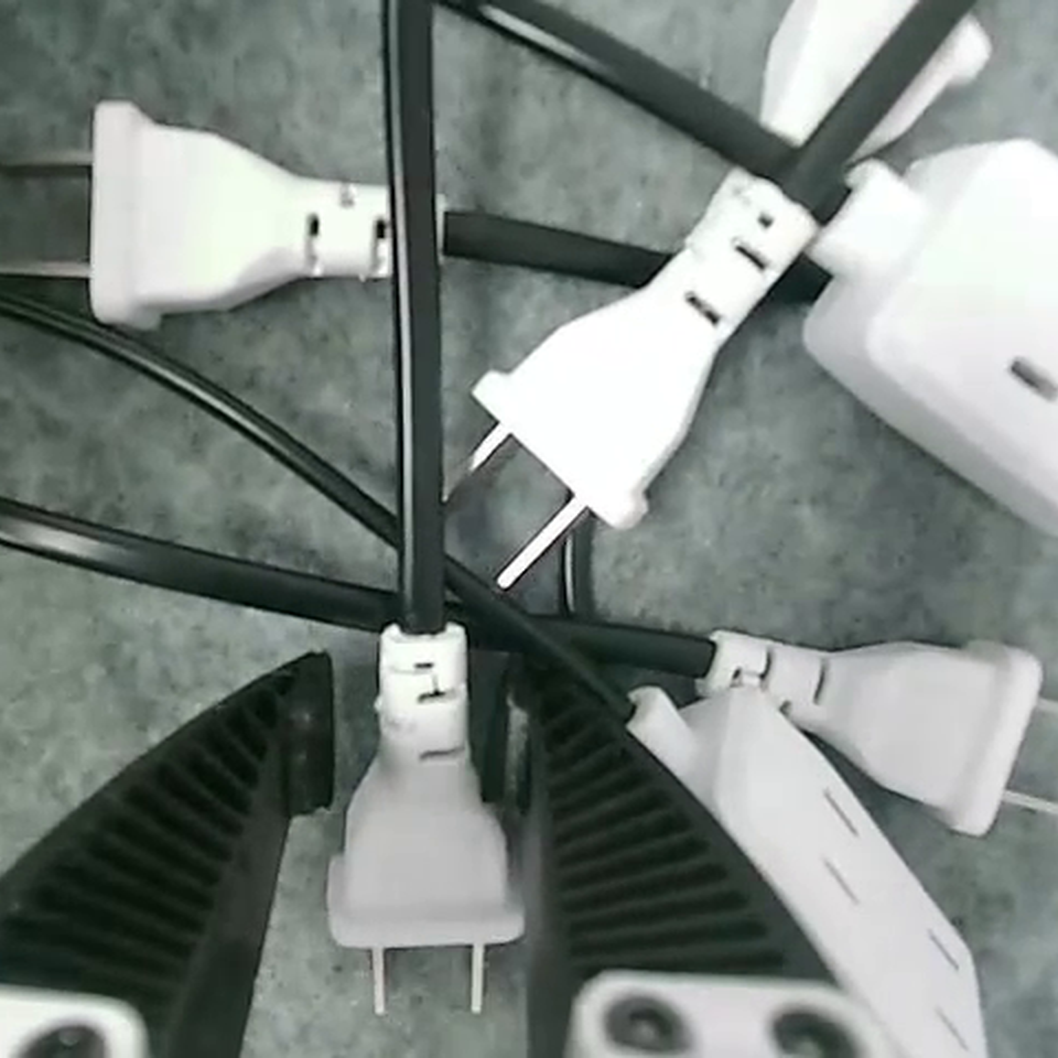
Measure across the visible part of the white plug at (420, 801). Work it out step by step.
True span ≈ 3.4 cm
Edges: (415, 637), (426, 947)
Apparent span = √((426 - 415)² + (947 - 637)²) = 310 px
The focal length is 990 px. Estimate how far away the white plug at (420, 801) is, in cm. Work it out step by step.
Distance = focal length · true span / apparent span = 990 · 3.4 / 310 = 10.9 cm
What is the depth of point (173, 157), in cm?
10.9
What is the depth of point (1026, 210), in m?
0.106
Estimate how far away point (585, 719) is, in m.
0.110
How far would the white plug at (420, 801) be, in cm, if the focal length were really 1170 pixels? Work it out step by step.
Distance = focal length · true span / apparent span = 1170 · 3.4 / 310 = 12.8 cm
